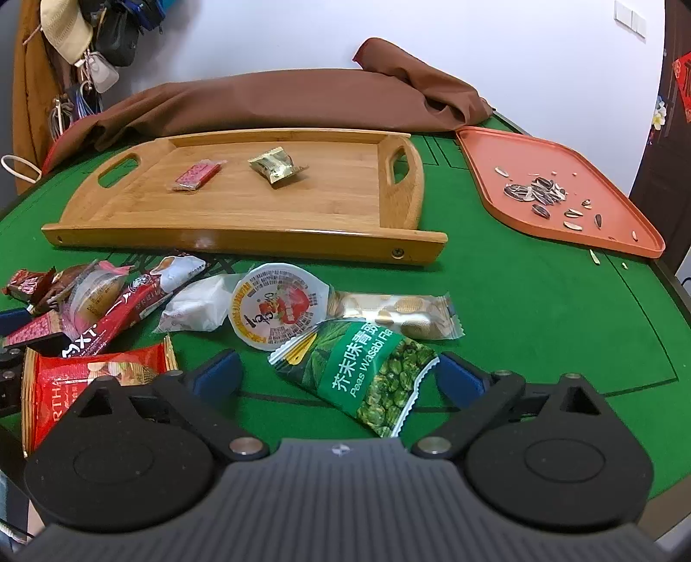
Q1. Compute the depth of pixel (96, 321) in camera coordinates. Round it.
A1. about 0.16m

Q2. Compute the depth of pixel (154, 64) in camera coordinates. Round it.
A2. about 0.86m

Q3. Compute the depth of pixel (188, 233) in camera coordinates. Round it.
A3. about 0.22m

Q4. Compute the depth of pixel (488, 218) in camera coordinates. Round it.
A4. about 0.28m

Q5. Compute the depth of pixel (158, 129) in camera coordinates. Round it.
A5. about 0.50m

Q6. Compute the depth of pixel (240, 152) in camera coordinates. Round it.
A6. about 0.38m

